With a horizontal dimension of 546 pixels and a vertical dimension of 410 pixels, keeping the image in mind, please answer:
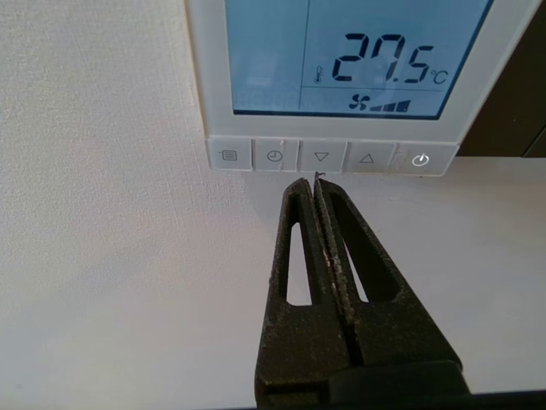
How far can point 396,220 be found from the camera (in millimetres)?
191

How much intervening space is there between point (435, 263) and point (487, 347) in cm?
16.8

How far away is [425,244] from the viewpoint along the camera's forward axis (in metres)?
0.21

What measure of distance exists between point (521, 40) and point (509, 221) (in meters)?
0.12

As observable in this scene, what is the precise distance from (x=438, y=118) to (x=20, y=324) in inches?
14.20

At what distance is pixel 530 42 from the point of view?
0.10 metres

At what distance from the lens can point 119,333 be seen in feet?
1.05

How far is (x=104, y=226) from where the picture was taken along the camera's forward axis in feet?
0.66

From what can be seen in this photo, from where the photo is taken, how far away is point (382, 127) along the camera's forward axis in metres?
0.12

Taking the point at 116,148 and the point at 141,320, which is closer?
the point at 116,148

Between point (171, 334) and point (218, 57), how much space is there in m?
0.28

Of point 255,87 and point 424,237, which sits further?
point 424,237

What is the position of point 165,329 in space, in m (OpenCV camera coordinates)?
(-0.094, 0.108, 0.313)

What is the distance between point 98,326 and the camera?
31.0 centimetres

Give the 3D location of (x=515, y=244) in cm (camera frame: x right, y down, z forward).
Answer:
(13.5, 2.2, 20.8)

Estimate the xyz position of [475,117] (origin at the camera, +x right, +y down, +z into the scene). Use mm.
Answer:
(67, -29, 122)

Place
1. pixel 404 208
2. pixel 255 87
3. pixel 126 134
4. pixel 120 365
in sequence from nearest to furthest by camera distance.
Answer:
pixel 255 87, pixel 126 134, pixel 404 208, pixel 120 365

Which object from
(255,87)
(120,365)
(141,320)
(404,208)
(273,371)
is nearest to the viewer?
(273,371)

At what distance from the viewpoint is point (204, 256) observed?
8.78 inches

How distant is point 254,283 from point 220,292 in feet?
0.10

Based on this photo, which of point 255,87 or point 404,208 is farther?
point 404,208

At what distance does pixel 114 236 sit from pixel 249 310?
4.64 inches

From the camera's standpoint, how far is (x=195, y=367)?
15.08 inches
